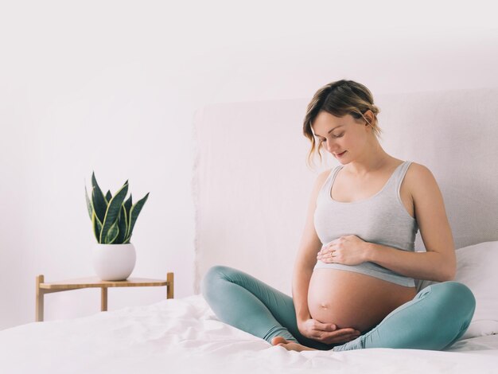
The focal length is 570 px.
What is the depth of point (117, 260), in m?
2.23
